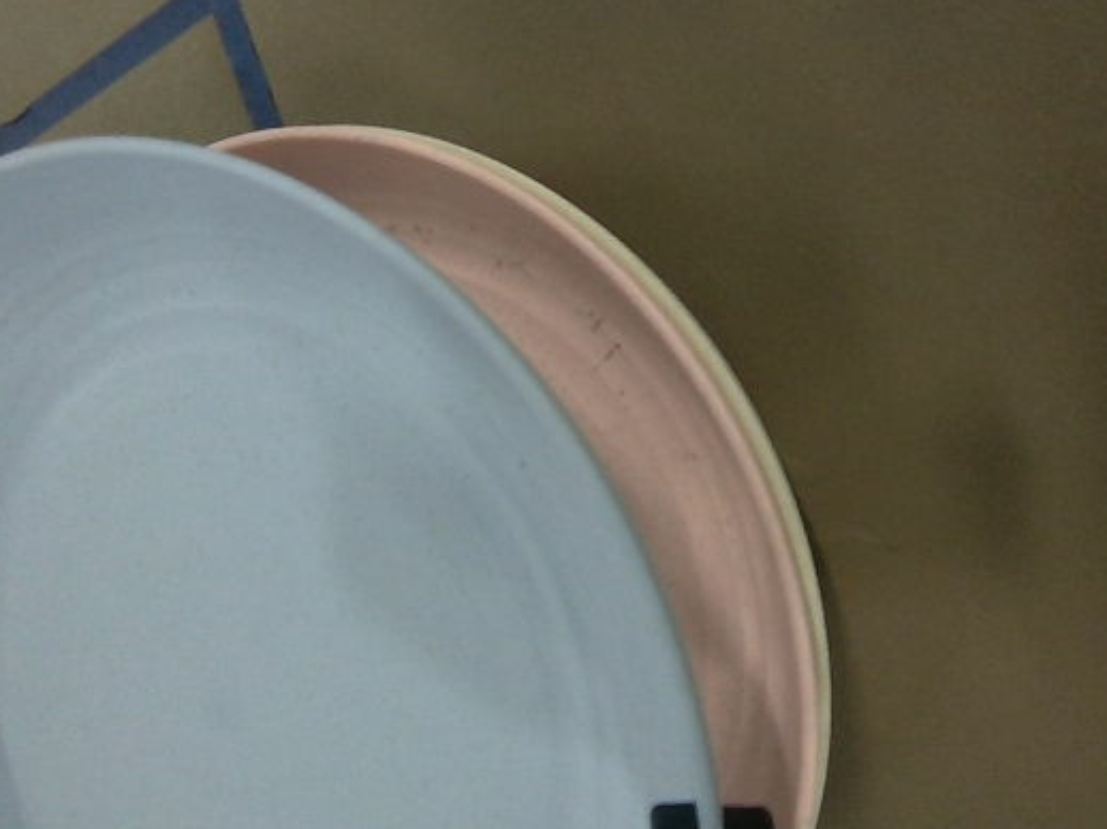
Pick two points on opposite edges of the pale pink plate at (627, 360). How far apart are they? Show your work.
Physical size ≈ 15.0 cm
Opposite edges: (373, 128), (828, 714)
Size in the image = √((828 - 373)² + (714 - 128)²) = 742 px
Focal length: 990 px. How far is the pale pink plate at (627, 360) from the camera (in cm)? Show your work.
Distance = focal length · physical size / size in the image = 990 · 15.0 / 742 = 20.0 cm
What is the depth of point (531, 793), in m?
0.181
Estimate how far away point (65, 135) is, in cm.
29.4
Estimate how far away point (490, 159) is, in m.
0.227
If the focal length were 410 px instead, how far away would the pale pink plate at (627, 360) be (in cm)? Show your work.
Distance = focal length · physical size / size in the image = 410 · 15.0 / 742 = 8.3 cm
